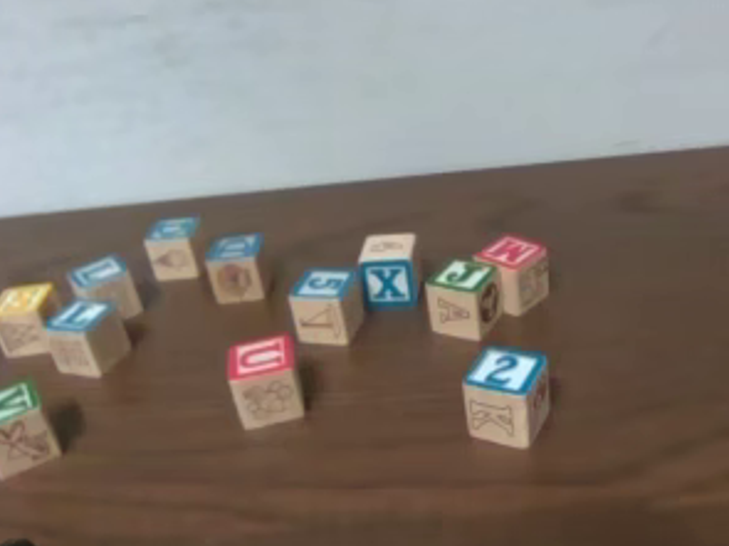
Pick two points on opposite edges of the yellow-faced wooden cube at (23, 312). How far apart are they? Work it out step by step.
True span ≈ 3.9 cm
Edges: (23, 287), (23, 354)
Span in the image = 354 − 287 = 67 px
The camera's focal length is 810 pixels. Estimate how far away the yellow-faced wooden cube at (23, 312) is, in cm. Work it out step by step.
Distance = focal length × true span / span in the image = 810 × 3.9 / 67 = 47.1 cm
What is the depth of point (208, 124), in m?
0.61
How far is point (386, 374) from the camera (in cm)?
41.0
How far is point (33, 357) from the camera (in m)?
0.46
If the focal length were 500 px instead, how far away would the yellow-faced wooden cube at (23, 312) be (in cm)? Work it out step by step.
Distance = focal length × true span / span in the image = 500 × 3.9 / 67 = 29.1 cm
